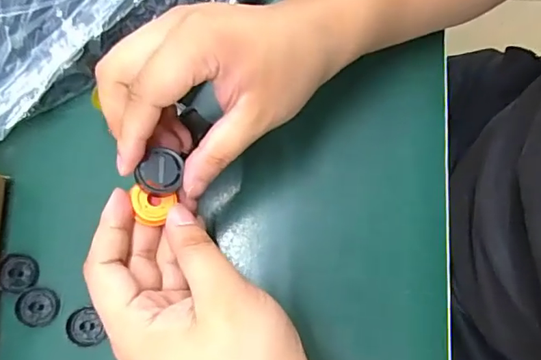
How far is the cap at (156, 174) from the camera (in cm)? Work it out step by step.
Opposite edges: (134, 171), (183, 171)
Actual size ≈ 2.6 cm
Size in pixels = 183 − 134 = 49 px
Focal length ≈ 490 px
Distance = focal length × actual size ÷ size in pixels = 490 × 2.6 ÷ 49 = 26.0 cm
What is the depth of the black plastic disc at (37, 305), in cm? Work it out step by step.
Opposite edges: (14, 307), (59, 307)
Actual size ≈ 2.9 cm
Size in pixels = 59 − 14 = 45 px
Distance = focal length × actual size ÷ size in pixels = 490 × 2.9 ÷ 45 = 31.6 cm
